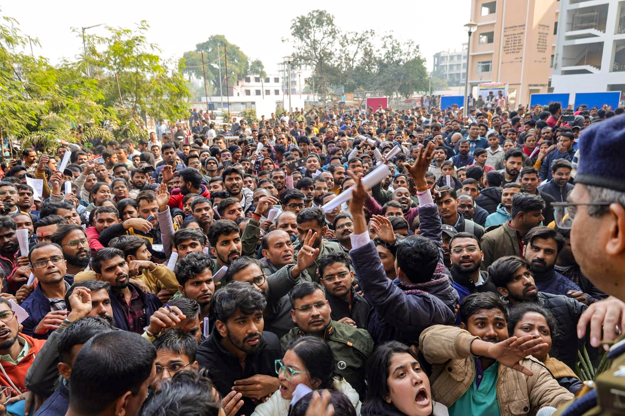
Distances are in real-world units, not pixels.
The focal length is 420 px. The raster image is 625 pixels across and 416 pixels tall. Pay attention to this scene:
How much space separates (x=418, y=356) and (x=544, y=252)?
1.78 metres

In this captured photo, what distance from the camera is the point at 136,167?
995 centimetres

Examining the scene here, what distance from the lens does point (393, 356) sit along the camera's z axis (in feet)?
7.73

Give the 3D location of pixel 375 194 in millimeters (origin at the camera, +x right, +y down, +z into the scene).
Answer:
(1030, -214, 6824)

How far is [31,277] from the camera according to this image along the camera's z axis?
3.73 meters

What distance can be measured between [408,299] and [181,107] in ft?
49.3

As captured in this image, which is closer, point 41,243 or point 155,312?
point 155,312

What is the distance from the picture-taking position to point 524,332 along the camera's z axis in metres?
2.70

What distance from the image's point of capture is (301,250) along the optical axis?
3.33m

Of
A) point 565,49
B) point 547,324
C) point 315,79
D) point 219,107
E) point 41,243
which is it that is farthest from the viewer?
point 219,107

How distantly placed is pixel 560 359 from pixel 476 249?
1.05 metres

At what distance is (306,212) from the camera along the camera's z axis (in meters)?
4.57

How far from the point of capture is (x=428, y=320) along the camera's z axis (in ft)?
8.19

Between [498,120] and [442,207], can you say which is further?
[498,120]

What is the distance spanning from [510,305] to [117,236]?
406 cm

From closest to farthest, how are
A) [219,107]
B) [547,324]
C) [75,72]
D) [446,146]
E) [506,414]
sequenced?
[506,414]
[547,324]
[446,146]
[75,72]
[219,107]

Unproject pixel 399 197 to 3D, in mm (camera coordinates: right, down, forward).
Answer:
(1272, -148, 6113)

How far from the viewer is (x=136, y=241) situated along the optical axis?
162 inches

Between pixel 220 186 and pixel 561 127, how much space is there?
766 cm

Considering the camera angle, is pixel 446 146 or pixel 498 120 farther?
pixel 498 120

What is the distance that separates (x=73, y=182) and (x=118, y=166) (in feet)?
2.75

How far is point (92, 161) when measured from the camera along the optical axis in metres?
8.63

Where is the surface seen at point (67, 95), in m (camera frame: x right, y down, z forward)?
(-7.39, -3.39, 12.56)
